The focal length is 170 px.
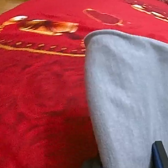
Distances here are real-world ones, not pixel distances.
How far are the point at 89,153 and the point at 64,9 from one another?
0.51 meters

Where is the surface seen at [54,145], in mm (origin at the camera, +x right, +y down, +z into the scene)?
(-37, 68, 185)

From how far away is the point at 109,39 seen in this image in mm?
138

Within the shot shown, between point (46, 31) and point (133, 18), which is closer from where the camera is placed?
point (46, 31)

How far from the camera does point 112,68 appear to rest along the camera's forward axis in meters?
0.12

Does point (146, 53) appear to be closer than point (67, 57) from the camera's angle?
Yes

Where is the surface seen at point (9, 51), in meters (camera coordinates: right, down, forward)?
(-0.148, -0.063, 0.306)

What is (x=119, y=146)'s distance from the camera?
0.09 m

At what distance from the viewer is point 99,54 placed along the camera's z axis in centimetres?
13.2

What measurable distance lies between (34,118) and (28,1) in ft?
1.91

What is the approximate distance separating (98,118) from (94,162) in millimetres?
26

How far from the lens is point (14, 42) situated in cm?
33.3

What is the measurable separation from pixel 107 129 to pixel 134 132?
0.02 meters

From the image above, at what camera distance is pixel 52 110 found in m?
0.22

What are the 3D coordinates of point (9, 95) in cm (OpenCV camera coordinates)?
(-10.6, 1.3, 22.4)

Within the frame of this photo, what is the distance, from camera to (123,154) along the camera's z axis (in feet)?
0.29

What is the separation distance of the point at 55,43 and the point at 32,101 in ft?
0.54

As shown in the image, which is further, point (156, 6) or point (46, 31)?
point (156, 6)

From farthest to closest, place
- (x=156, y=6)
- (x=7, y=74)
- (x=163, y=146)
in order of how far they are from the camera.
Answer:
(x=156, y=6)
(x=7, y=74)
(x=163, y=146)

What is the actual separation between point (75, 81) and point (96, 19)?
1.107 feet

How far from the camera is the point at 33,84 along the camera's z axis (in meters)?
0.25

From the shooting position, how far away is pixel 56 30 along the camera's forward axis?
39.7cm

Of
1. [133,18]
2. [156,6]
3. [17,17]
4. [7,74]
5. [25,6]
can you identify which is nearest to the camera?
[7,74]
